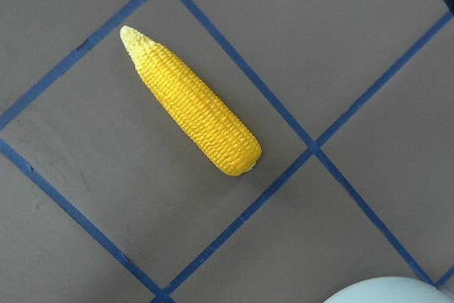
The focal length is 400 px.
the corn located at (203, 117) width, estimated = 4.5 centimetres
